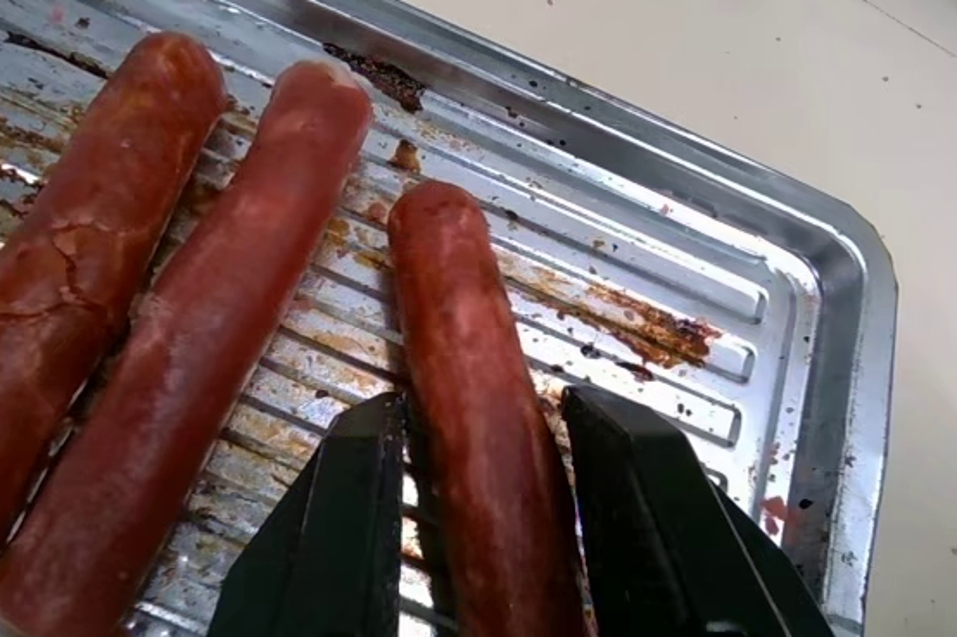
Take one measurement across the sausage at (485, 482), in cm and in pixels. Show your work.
Real span ≈ 1.8 cm
Edges: (437, 493), (564, 466)
Apparent span = sqrt((564 - 437)^2 + (493 - 466)^2) = 130 px
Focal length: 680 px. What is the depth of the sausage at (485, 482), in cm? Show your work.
Distance = focal length * real span / apparent span = 680 * 1.8 / 130 = 9.4 cm
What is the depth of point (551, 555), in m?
0.09
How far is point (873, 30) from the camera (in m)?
0.18
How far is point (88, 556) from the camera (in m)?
0.08
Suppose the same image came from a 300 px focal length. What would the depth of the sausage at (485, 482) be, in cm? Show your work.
Distance = focal length * real span / apparent span = 300 * 1.8 / 130 = 4.2 cm
